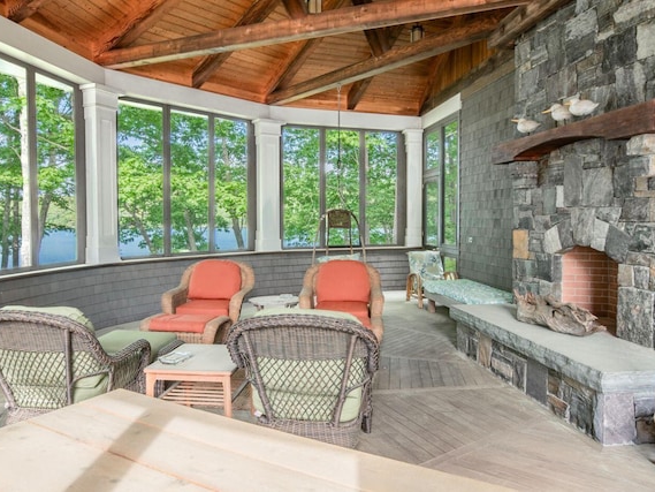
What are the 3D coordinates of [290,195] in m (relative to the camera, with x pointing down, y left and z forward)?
(-0.99, 0.73, 9.31)

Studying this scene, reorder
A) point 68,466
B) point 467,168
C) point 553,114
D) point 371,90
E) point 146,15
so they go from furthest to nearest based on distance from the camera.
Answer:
point 371,90 > point 467,168 > point 146,15 > point 553,114 > point 68,466

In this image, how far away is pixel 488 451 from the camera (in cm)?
298

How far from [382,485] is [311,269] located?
4.33m

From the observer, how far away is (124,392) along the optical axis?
184 centimetres

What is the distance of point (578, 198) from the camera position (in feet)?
14.4

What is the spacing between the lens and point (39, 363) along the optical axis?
2585mm

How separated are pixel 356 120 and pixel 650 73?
6.44 m

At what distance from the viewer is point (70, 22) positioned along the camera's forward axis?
587cm

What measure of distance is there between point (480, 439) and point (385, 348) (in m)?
2.36

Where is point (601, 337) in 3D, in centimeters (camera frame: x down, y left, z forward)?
(74, -224, 394)

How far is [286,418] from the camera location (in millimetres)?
2482

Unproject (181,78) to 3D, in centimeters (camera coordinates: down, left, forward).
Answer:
(-273, 239, 771)

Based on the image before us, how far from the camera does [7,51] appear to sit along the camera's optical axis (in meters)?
5.10

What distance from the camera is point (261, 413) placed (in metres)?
2.54

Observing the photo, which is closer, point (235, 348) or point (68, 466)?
point (68, 466)

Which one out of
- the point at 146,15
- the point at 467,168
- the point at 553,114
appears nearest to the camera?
the point at 553,114

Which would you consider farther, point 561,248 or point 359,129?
point 359,129

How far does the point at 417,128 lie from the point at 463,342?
5835 mm

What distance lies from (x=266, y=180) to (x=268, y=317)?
6.73 meters

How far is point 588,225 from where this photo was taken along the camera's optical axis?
166 inches

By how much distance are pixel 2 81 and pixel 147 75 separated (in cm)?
230

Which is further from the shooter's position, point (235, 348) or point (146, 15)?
point (146, 15)
